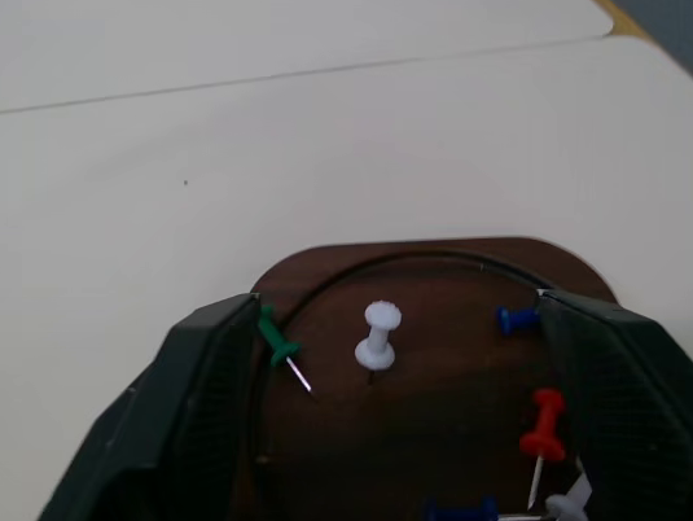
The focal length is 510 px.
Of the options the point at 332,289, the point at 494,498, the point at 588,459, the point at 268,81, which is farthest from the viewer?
the point at 268,81

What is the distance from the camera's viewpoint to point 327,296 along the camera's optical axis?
0.159 metres

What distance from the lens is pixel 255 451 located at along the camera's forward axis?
0.132m

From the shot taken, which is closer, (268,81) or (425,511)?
(425,511)

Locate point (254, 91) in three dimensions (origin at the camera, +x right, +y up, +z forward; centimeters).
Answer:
(-4.1, 7.6, 23.0)

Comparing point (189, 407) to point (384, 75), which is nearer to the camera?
point (189, 407)

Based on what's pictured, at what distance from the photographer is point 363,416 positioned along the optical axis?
0.138 m

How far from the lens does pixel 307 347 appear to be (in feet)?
0.493

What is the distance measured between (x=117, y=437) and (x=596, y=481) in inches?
2.72

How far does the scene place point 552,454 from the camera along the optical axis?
0.395ft

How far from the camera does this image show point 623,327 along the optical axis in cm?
7.5

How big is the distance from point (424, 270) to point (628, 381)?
0.098 metres

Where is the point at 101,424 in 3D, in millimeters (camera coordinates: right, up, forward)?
(-30, -20, 62)

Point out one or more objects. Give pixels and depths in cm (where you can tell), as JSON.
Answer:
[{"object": "tray", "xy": [419, 276]}, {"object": "green pin", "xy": [277, 341], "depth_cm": 14.7}]

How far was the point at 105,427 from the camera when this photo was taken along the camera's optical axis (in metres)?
0.062

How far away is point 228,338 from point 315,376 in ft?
0.232

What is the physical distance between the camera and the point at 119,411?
0.207 feet

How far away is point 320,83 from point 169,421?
0.660 feet
